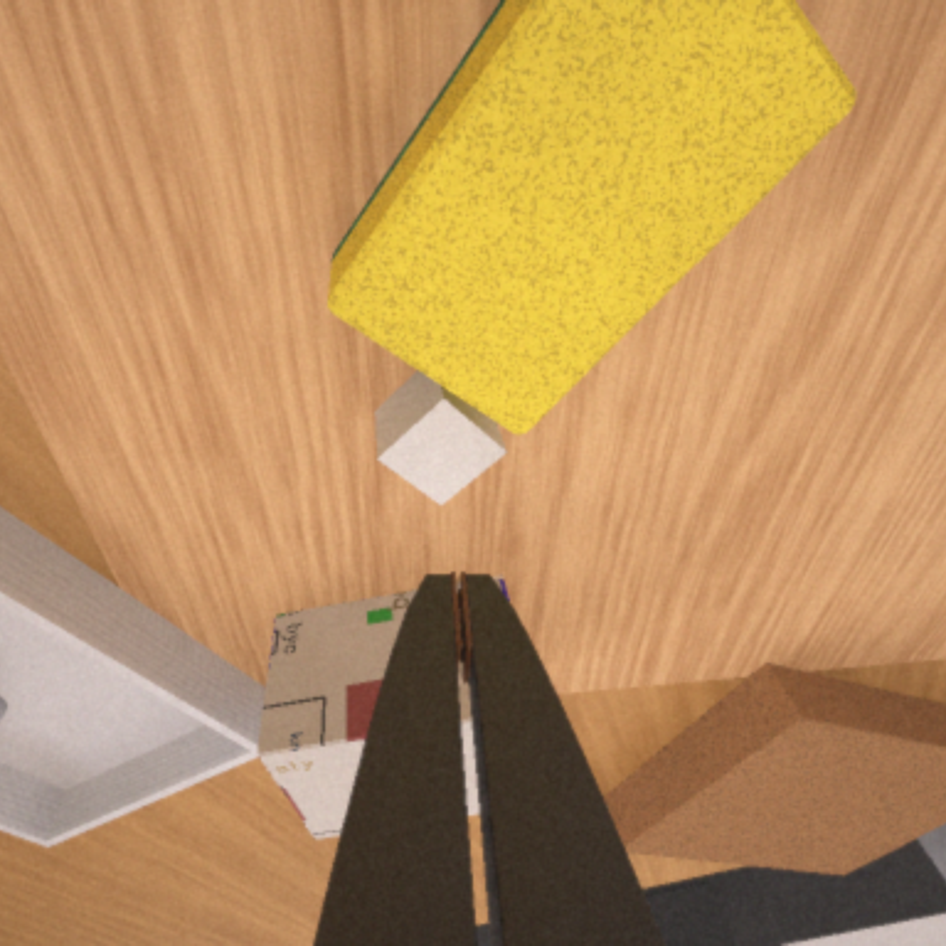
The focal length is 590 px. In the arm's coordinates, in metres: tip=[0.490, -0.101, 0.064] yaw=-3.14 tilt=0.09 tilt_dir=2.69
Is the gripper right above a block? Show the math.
Block: pixel (434, 437)
Going straight down, the gripper lands at: (431, 450)
Offset right in the image ≈ 0.001 m
Offset up in the image ≈ 0.004 m
Image right, in the arm's axes = (cos(yaw), sin(yaw)) = (cos(-3.14), sin(-3.14)) = (-1.000, -0.002)
Image up, in the arm's axes = (-sin(yaw), cos(yaw)) = (0.002, -1.000)
Move = offset right × image right + offset up × image up = 0.001 × (-1.000, -0.002) + 0.004 × (0.002, -1.000) = (-0.001, -0.004) m
Target = tip + move = (0.490, -0.101) + (-0.001, -0.004) = (0.489, -0.105) m
Distance to move = √((-0.001)² + (-0.004)²) = 0.004 m
Lined up (within 0.02 m)? 0.004 < 0.02, so yes
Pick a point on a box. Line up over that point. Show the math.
Box: pixel (816, 774)
Going straight down, the gripper lands at: (431, 450)
Offset right in the image ≈ 0.190 m
Offset up in the image ≈ -0.190 m
Image right, in the arm's axes = (cos(yaw), sin(yaw)) = (cos(-3.14), sin(-3.14)) = (-1.000, -0.002)
Image up, in the arm's axes = (-sin(yaw), cos(yaw)) = (0.002, -1.000)
Move = offset right × image right + offset up × image up = 0.190 × (-1.000, -0.002) + (-0.190) × (0.002, -1.000) = (-0.190, 0.190) m
Target = tip + move = (0.490, -0.101) + (-0.190, 0.190) = (0.300, 0.089) m
Distance to move = √((-0.190)² + 0.190²) = 0.269 m
Lined up to begin with (within 0.02 m)? 0.269 ≥ 0.02, so no
